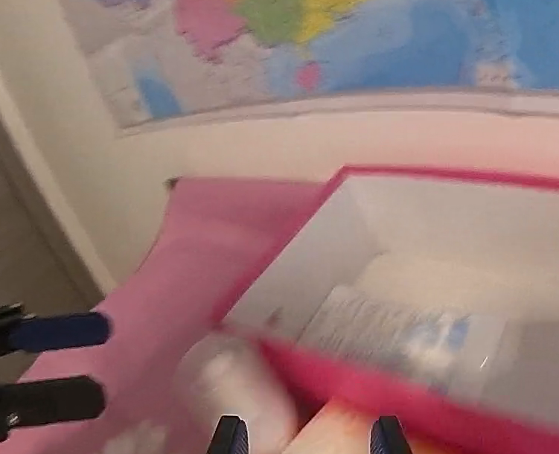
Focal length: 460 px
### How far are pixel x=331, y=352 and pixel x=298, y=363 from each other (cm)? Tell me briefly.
Looks like 9.9 centimeters.

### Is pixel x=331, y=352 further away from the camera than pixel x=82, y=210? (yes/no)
no

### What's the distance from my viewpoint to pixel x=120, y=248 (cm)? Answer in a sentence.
I'd say 122.9 centimeters.

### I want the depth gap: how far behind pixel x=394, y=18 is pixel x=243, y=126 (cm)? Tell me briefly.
Something like 22.3 centimeters.

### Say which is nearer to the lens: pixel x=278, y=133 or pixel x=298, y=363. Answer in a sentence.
Pixel x=298, y=363 is closer.

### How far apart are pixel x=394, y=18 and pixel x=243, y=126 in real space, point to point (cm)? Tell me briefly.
Just about 26.5 centimeters.

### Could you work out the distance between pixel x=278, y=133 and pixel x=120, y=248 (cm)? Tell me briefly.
Just about 84.0 centimeters.

